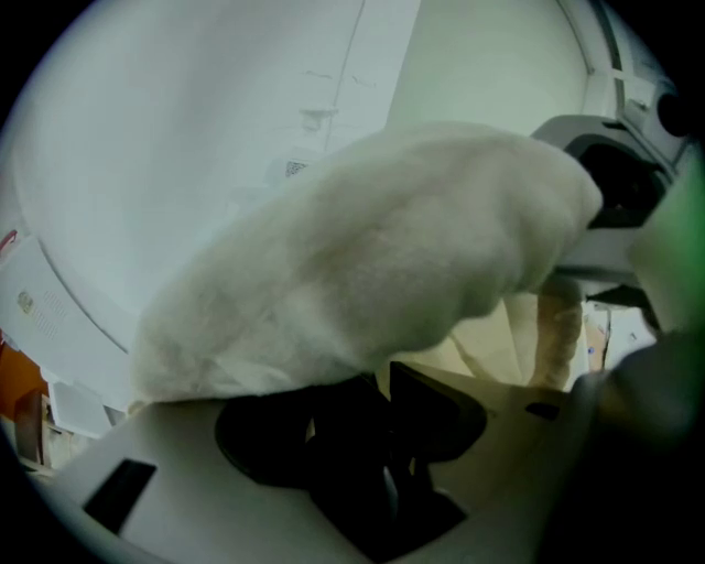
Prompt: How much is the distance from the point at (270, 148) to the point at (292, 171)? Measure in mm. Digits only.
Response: 93

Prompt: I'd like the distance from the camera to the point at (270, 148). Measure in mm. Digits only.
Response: 211

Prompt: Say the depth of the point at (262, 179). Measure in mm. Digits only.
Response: 231

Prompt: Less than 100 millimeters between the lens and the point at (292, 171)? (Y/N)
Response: N

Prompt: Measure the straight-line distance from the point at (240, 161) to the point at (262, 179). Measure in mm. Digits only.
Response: 51

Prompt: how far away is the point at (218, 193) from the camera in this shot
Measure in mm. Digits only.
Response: 223

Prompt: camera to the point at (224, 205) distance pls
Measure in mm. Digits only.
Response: 233

